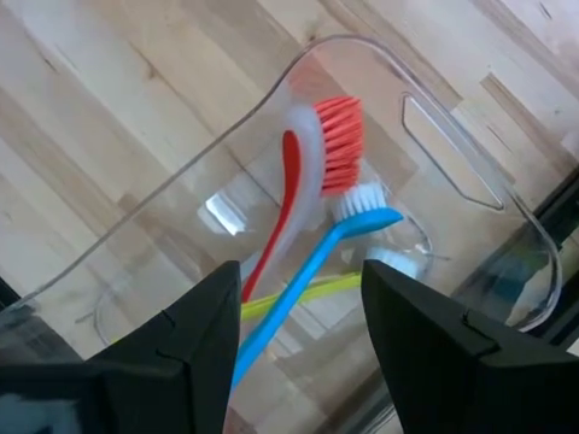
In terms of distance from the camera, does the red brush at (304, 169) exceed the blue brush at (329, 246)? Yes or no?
no

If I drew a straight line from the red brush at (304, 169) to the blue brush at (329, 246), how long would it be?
63 millimeters

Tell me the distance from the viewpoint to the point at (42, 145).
276 millimeters

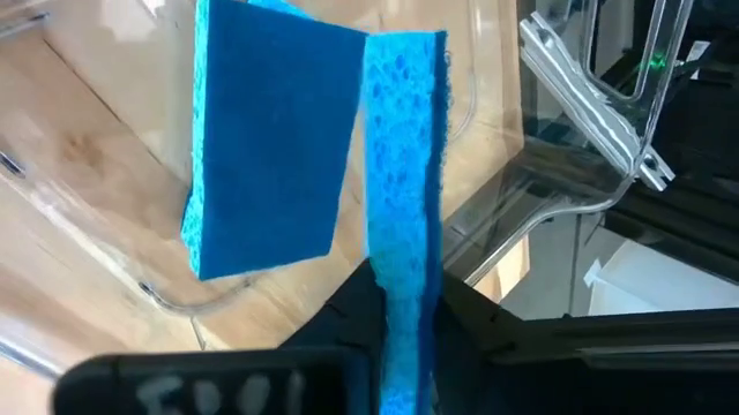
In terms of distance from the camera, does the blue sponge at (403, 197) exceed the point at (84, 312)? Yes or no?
no

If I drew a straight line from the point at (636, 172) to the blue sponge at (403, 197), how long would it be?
261 millimeters

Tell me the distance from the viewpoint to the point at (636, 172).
264 millimeters

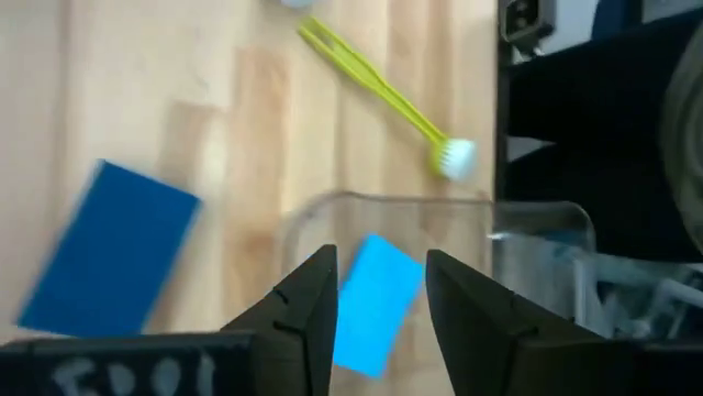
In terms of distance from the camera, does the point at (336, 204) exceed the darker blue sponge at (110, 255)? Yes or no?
yes

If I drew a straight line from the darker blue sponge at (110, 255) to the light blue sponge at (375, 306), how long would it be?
194 millimeters

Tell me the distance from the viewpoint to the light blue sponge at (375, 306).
297 millimeters

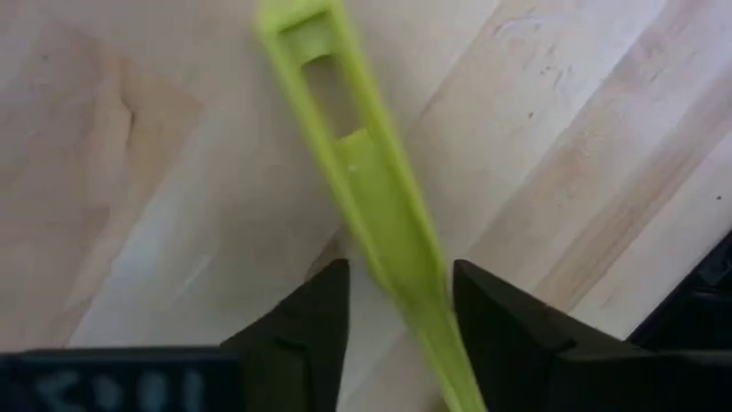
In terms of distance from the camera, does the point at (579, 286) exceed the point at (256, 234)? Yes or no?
yes

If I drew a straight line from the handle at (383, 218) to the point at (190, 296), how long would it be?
55 millimeters

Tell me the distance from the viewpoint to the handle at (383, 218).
99 millimeters

